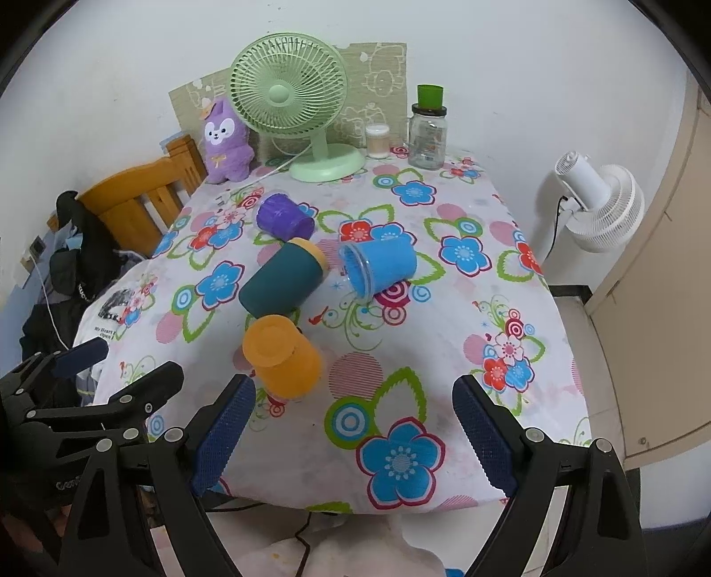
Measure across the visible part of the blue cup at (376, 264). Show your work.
Actual span ≈ 9.4 cm
Endpoints: (346, 275), (415, 252)
Span in pixels = √((415 - 346)² + (275 - 252)²) = 73 px
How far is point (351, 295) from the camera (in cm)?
34.8
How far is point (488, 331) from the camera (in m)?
0.300
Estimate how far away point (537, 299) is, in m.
0.317
